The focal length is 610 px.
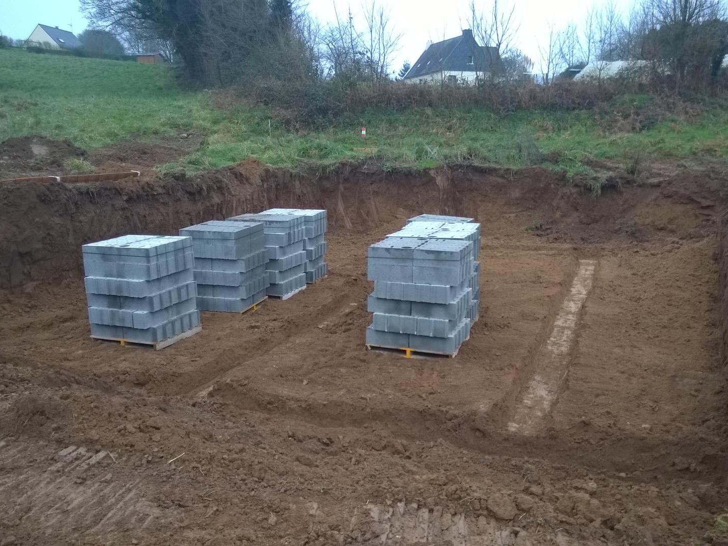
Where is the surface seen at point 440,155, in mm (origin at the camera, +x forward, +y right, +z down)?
(19795, 2458, -3792)

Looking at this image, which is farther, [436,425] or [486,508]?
[436,425]

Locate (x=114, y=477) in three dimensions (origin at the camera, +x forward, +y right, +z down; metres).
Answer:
(5.18, -2.14, 1.75)

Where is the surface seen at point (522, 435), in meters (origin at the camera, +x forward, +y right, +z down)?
(6.46, 1.67, 1.71)

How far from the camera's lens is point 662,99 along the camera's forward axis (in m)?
23.0

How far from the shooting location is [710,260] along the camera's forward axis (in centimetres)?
1316

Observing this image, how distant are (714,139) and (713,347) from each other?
520 inches

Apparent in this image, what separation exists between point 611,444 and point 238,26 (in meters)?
30.3

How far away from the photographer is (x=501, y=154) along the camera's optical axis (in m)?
19.5

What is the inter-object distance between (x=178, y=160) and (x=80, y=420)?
1208 cm

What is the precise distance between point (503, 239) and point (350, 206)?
15.7ft

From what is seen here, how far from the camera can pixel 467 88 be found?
84.9 feet

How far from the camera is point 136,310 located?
29.4ft

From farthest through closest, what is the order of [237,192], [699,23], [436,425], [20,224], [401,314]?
[699,23] → [237,192] → [20,224] → [401,314] → [436,425]

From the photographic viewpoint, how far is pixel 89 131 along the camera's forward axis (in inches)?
744

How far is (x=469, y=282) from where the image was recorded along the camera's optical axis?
940 centimetres

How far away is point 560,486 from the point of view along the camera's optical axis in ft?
17.8

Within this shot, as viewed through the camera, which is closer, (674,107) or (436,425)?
(436,425)

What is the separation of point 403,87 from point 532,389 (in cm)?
2085

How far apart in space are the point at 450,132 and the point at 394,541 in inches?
810

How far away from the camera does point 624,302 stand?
11189mm

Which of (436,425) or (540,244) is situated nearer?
(436,425)

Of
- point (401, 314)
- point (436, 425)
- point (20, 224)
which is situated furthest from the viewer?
point (20, 224)
